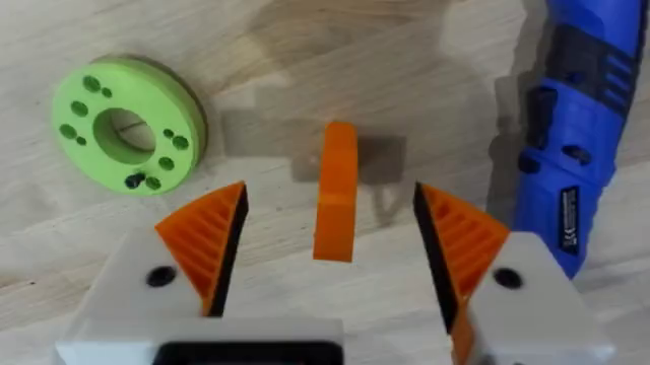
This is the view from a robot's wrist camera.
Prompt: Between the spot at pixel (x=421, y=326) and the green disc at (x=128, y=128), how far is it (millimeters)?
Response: Around 286 millimeters

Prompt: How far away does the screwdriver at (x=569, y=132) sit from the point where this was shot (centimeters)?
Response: Around 20.1 centimeters

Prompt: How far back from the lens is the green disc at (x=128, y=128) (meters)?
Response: Around 0.248 meters

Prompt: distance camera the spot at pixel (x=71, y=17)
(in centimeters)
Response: Around 21.8 centimeters

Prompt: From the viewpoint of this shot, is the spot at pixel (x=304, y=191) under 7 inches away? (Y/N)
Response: N

